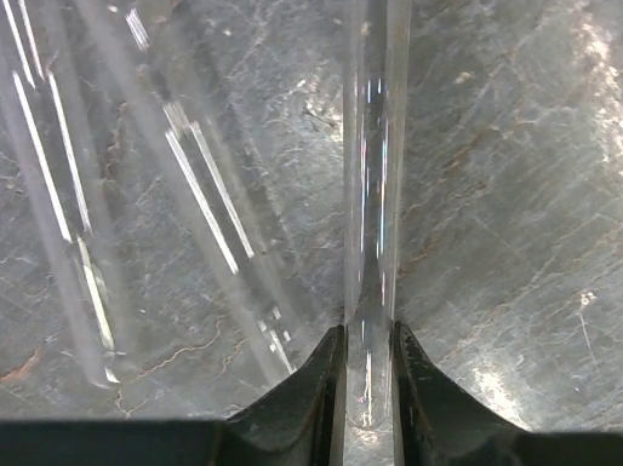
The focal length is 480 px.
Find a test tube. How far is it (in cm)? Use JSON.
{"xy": [377, 11], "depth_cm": 11.0}
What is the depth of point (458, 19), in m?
0.109
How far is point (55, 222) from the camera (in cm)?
14.9
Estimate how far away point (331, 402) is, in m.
0.093
